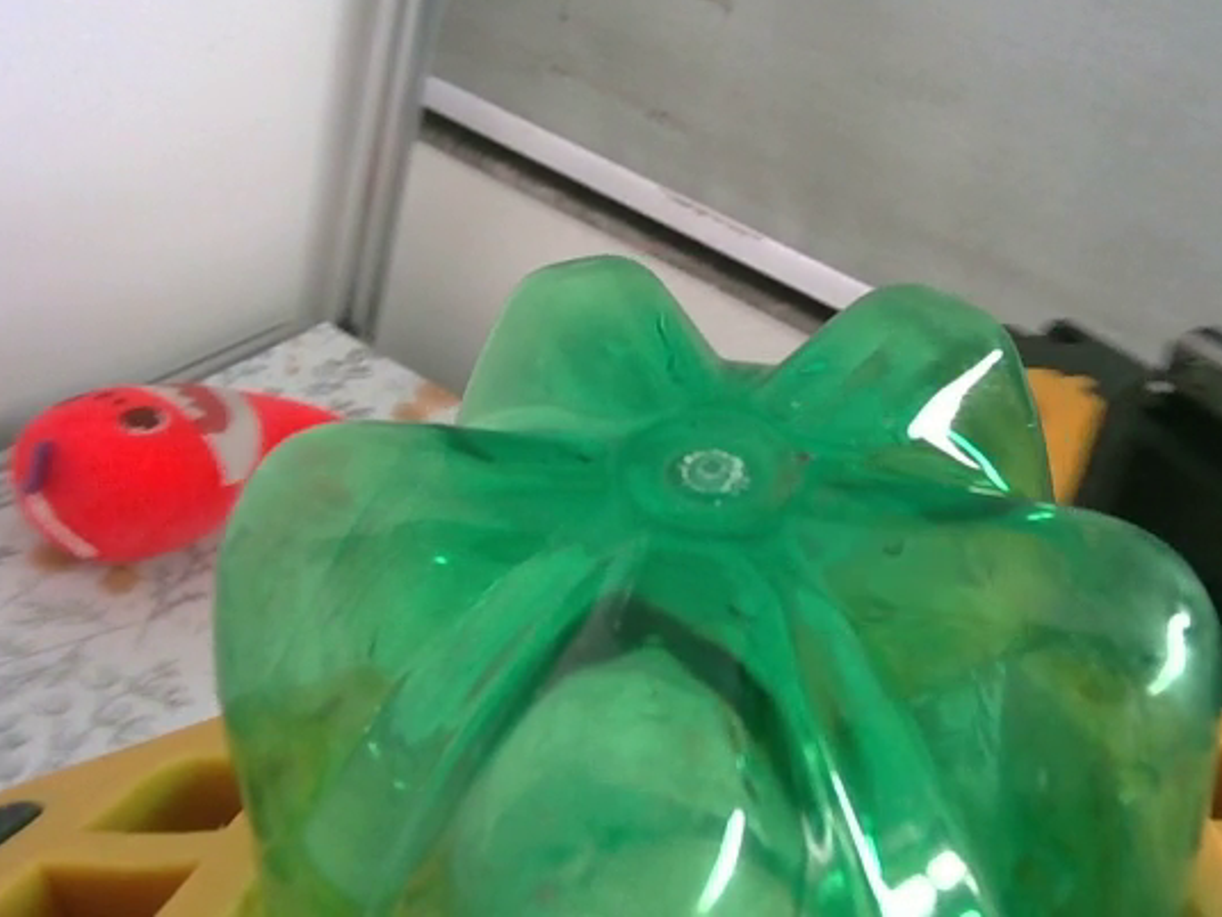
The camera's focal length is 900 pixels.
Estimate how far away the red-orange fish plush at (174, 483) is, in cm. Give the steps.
Actual size ≈ 9.4 cm
Edge pixels: (171, 387), (177, 548)
Apparent size = √((177 − 171)² + (548 − 387)²) = 161 px
Distance from the camera = focal length × actual size / apparent size = 900 × 9.4 / 161 = 52.5 cm
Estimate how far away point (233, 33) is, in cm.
62.8
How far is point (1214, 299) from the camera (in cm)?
62.2
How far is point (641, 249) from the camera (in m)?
0.794
